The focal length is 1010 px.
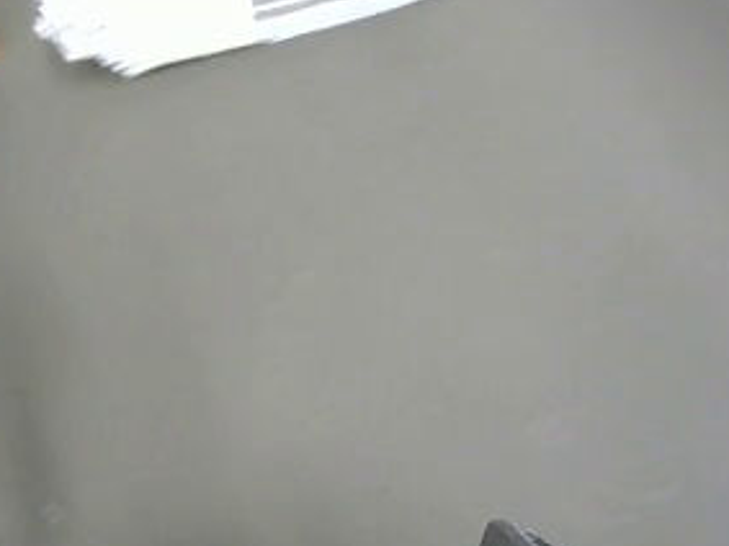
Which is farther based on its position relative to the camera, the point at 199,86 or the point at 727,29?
the point at 199,86

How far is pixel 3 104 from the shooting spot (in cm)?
48.6

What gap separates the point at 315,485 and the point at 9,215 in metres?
0.197

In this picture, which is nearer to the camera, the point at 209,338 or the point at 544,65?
the point at 209,338

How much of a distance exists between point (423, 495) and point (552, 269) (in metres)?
0.101

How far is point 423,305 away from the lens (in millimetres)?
402

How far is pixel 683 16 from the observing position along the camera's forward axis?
17.35 inches

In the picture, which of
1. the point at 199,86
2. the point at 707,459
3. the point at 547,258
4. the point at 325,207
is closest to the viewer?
the point at 707,459

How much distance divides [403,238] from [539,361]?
76mm

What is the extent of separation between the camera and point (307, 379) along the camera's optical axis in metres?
0.396

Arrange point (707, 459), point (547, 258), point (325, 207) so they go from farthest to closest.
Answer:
point (325, 207), point (547, 258), point (707, 459)

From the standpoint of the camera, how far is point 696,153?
41.2 centimetres

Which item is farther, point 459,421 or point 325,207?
point 325,207

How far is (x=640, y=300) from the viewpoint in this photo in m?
0.388

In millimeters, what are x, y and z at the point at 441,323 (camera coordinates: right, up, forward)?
(29, -20, 397)

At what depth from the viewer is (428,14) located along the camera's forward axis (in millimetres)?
464

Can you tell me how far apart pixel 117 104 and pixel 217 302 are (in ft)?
0.392

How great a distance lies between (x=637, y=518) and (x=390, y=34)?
0.234 m

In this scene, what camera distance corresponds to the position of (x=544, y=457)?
1.203 ft

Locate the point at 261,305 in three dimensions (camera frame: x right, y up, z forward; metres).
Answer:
(-0.042, -0.013, 0.414)

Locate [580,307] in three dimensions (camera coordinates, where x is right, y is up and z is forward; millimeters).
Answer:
(80, -14, 391)

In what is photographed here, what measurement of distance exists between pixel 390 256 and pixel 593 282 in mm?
79

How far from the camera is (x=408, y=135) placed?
0.438 metres
